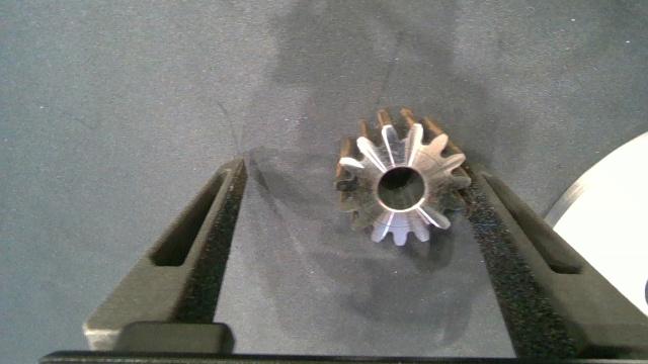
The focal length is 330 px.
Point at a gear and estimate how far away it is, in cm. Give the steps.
Location: (417, 185)
Edges: (349, 138), (450, 222)
Size in the image = √((450 − 349)² + (222 − 138)²) = 131 px
Physical size ≈ 4.6 cm
Distance = focal length × physical size ÷ size in the image = 330 × 4.6 ÷ 131 = 11.6 cm
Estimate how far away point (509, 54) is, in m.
0.11
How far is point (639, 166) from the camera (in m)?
0.11
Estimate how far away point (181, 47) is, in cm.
11.6
